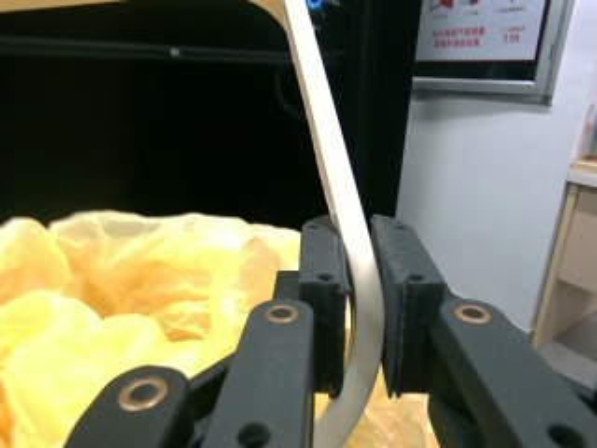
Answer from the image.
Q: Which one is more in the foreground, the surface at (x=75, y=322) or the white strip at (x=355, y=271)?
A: Should be the white strip at (x=355, y=271).
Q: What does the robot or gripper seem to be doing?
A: It seems to be holding a pale curved object near an open yellow bag, perhaps to drop it in.
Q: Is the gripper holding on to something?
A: Yes, it is.
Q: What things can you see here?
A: Dark gripper jaws, a pale curved strip, a yellow plastic bag, a large black panel, a framed wall sign
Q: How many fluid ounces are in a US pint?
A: 16 fluid ounces
